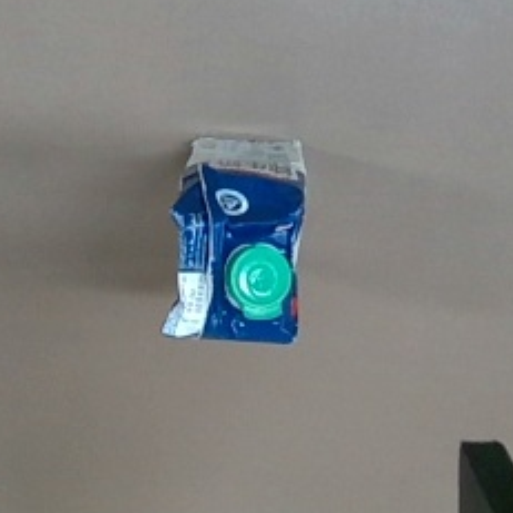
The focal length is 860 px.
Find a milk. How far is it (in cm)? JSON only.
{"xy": [245, 269], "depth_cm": 41.2}
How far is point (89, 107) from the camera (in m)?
0.603
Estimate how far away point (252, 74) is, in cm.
60.0
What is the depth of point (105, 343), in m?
0.627
